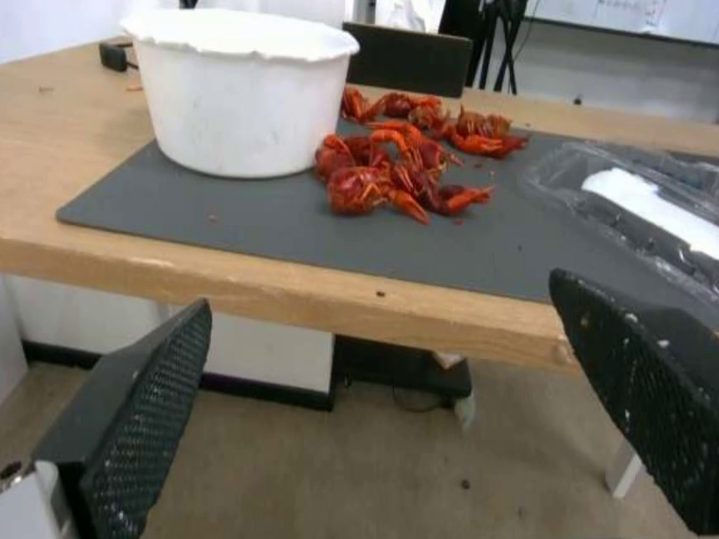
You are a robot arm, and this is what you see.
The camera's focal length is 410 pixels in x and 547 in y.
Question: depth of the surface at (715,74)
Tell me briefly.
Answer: Roughly 2791 mm.

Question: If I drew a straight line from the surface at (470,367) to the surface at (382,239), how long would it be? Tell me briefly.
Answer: Somewhere around 1203 mm.

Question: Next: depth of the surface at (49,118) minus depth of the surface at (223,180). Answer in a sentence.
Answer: That's about 68 mm.

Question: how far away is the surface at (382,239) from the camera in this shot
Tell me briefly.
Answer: Roughly 320 mm from the viewpoint.

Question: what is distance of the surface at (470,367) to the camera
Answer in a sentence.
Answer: It's 1434 mm away.

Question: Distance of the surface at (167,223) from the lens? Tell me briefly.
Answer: 301 mm.

